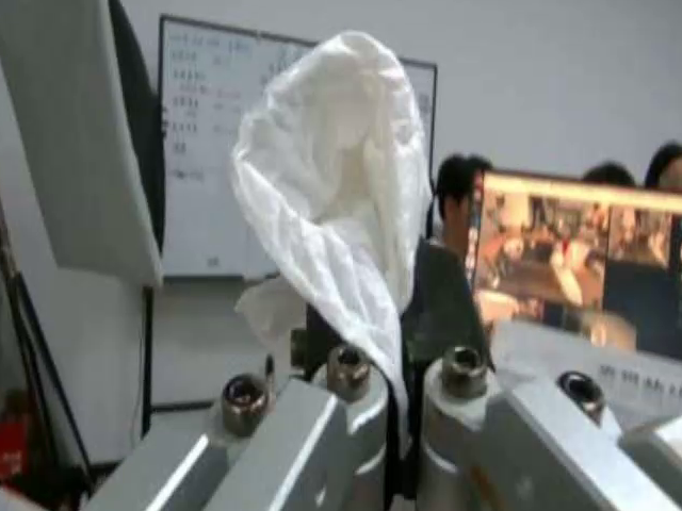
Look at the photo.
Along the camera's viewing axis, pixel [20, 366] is 257.7 centimetres out.
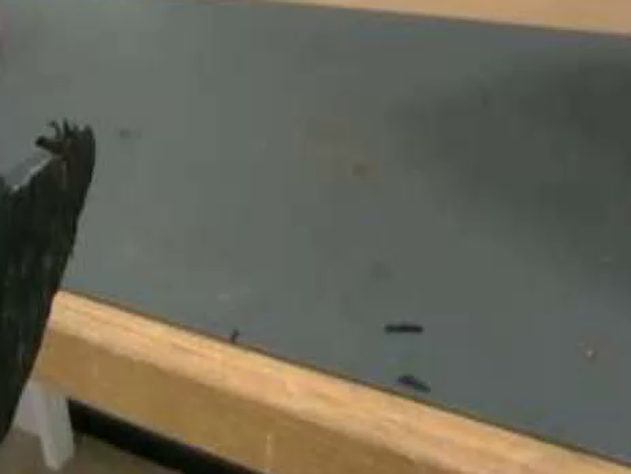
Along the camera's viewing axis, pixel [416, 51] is 50.8 centimetres out.
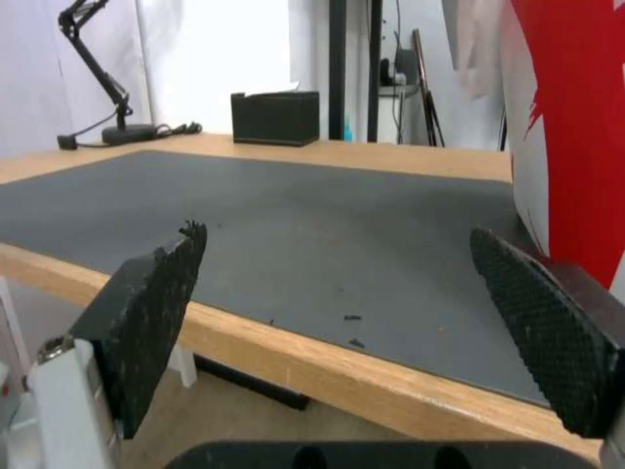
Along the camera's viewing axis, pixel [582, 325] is 7.5 centimetres out.
